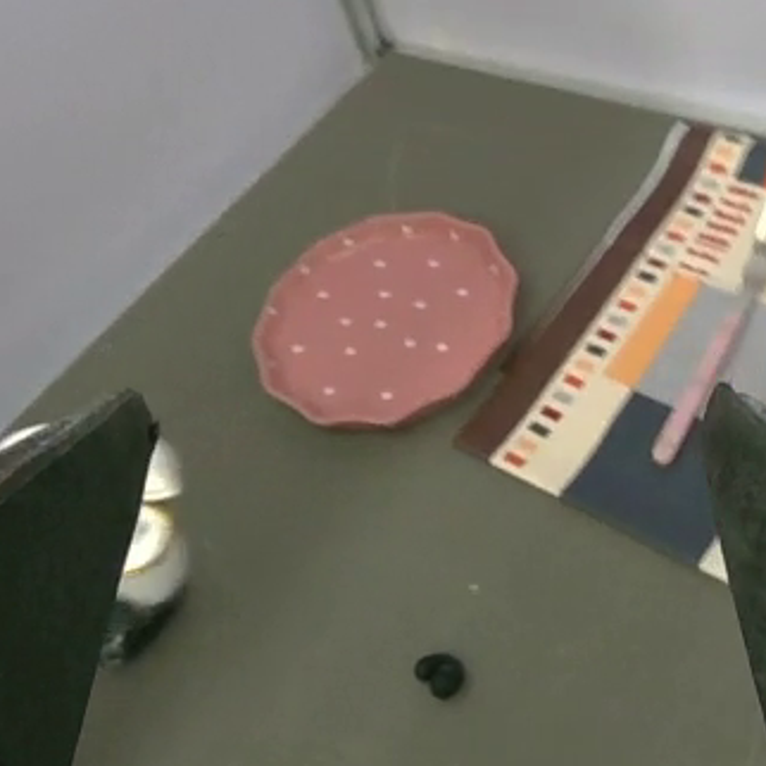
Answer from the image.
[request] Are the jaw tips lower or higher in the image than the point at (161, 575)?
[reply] higher
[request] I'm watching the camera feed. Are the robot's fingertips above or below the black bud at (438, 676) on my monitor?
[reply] above
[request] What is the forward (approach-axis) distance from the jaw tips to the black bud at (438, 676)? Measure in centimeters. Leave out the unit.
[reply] 8.0
